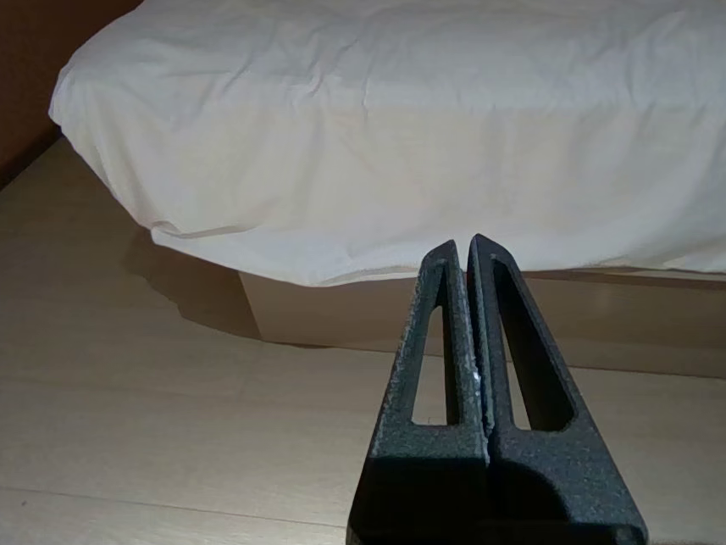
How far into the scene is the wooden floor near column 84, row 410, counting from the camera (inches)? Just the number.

40.1

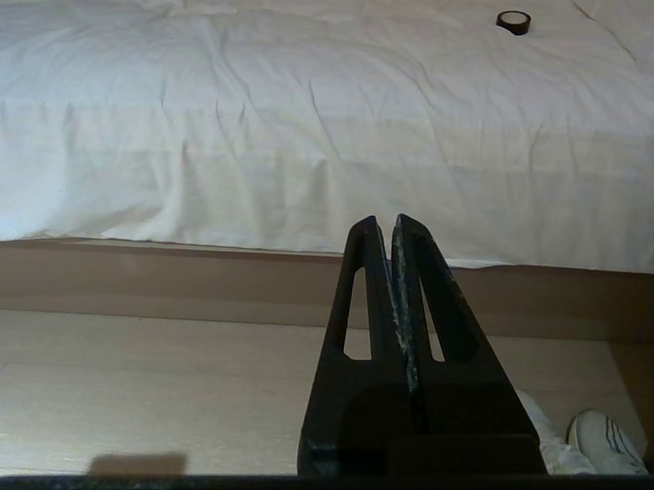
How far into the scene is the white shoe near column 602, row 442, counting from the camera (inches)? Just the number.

29.7

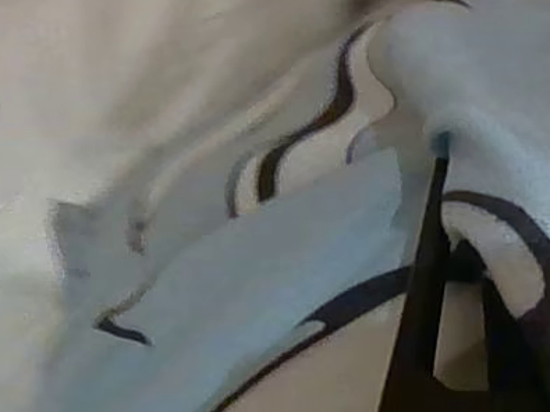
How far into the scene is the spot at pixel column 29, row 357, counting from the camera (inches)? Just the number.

26.4

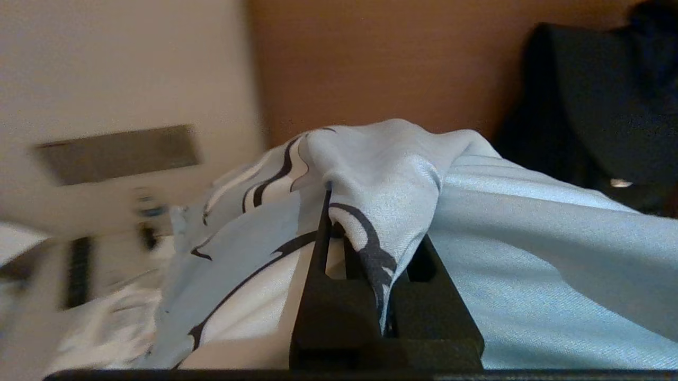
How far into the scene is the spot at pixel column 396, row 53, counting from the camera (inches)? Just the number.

23.0

